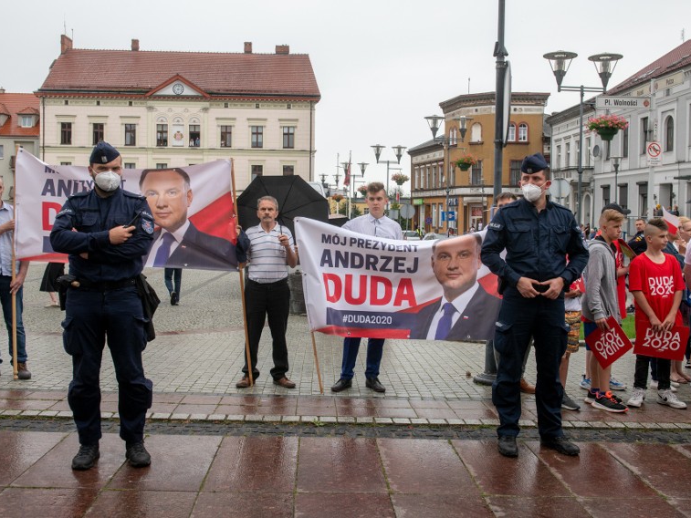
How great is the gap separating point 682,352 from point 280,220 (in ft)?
14.3

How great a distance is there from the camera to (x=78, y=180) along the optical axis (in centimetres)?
786

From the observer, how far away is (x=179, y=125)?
70.5 meters

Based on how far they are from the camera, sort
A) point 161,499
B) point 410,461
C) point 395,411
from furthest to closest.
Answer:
point 395,411
point 410,461
point 161,499

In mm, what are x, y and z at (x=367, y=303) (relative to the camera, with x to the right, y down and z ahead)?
(212, 428, 7330)

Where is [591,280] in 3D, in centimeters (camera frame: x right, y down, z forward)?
(221, 19, 684)

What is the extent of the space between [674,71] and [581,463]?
41355 millimetres

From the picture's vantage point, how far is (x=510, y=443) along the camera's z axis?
5.55 meters

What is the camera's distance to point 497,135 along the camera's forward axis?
839cm

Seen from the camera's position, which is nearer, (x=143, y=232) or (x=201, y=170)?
(x=143, y=232)

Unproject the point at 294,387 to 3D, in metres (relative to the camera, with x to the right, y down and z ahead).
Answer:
(-0.50, 1.26, 7.45)

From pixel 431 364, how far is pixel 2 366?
486 cm

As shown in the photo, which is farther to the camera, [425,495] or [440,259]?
[440,259]

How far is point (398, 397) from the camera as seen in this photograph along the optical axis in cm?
725

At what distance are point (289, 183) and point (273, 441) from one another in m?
3.59

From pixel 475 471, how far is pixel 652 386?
3.81m

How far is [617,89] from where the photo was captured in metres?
50.4

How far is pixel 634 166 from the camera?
1892 inches

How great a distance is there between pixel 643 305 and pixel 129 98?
6851 cm

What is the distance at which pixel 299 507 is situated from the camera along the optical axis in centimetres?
442

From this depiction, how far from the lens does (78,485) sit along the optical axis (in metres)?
4.66

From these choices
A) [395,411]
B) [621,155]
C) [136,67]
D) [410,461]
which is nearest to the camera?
[410,461]

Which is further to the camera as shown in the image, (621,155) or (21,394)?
(621,155)
